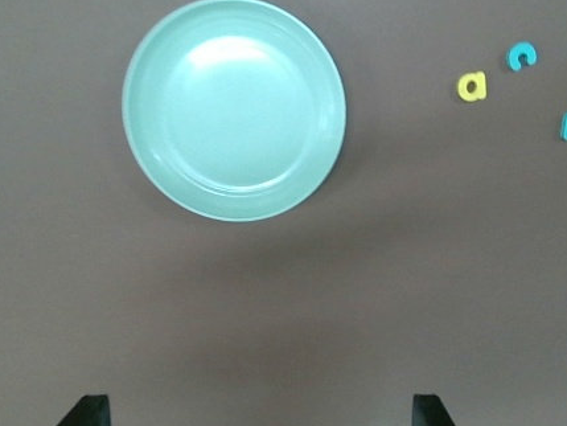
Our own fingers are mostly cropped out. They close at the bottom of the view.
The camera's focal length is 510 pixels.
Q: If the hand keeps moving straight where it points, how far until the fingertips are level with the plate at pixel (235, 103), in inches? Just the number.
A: 12.7
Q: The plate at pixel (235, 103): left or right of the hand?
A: left
